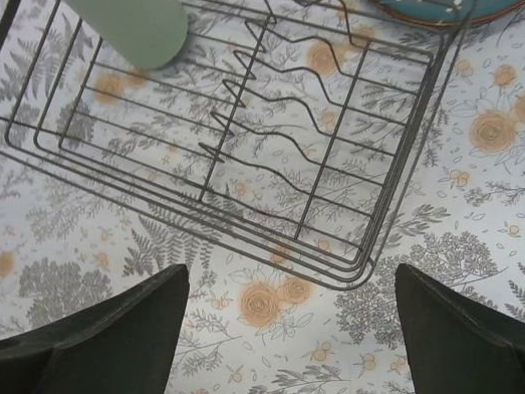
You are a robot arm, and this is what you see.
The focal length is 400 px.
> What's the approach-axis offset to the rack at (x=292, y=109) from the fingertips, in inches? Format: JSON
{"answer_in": 10.9}
